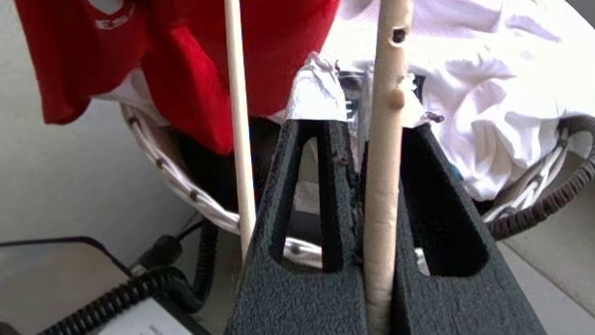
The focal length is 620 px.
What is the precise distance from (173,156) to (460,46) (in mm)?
258

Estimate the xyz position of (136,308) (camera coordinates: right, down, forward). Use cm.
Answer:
(-13.3, 11.5, 53.1)

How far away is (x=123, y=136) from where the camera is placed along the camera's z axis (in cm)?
83.1

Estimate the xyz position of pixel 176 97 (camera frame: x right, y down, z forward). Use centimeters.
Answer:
(-9.1, -5.3, 47.0)

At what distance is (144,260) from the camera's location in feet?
1.895

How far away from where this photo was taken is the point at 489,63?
509 mm

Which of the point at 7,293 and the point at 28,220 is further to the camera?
the point at 28,220

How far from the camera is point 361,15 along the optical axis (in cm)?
56.1

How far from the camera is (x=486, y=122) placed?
0.486 metres

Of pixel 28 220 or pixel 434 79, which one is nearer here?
pixel 434 79

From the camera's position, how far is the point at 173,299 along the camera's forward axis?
57.5 cm

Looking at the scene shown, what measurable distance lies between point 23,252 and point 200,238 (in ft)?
0.851

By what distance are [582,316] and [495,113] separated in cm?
46.8

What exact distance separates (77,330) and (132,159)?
0.350 meters

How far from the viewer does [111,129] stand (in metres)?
0.832

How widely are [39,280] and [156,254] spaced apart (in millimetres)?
100

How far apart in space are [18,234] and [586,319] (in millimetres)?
729

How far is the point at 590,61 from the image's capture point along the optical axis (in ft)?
1.669

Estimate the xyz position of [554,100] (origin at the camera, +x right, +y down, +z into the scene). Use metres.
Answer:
(0.200, -0.052, 0.484)

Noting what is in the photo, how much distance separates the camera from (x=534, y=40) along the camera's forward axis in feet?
1.681
